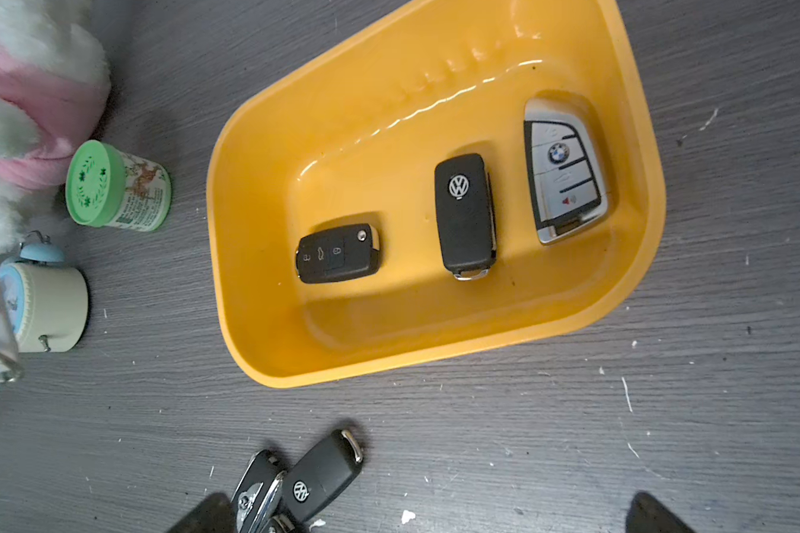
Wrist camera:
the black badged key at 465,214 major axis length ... 66 millimetres
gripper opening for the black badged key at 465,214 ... 34 millimetres
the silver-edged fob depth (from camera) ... 211 millimetres
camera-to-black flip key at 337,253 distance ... 265 millimetres
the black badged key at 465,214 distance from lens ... 231 millimetres
